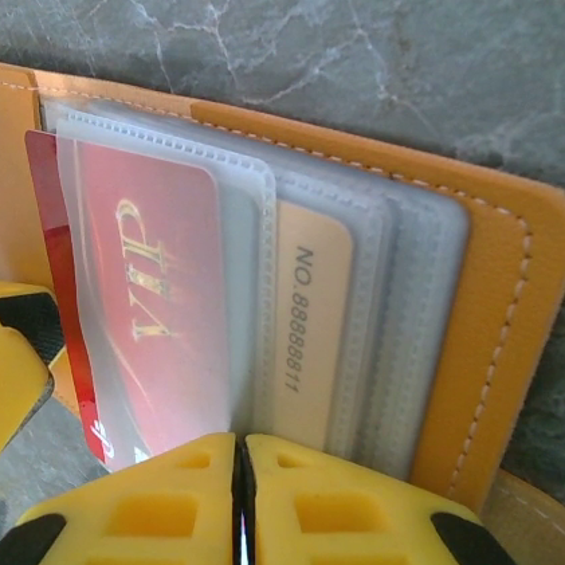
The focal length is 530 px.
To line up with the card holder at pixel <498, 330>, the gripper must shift right.
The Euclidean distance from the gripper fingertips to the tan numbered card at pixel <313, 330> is 3.4 centimetres.
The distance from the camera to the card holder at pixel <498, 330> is 6.0 centimetres.
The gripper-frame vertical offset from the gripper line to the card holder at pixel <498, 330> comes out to 3.9 centimetres up.
